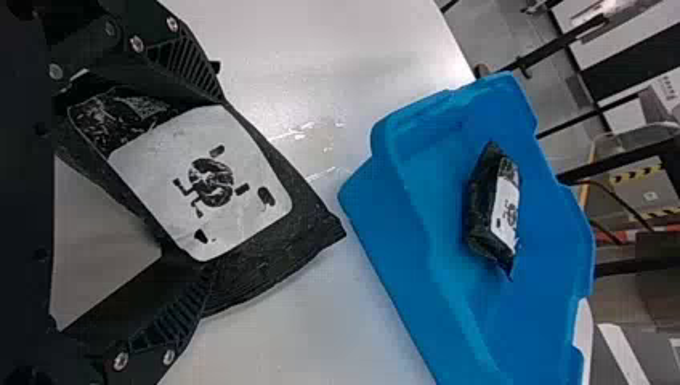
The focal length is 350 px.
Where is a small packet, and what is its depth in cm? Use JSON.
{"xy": [491, 209], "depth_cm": 34.7}
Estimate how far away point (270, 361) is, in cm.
17.7
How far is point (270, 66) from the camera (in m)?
0.251
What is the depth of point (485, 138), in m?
0.440
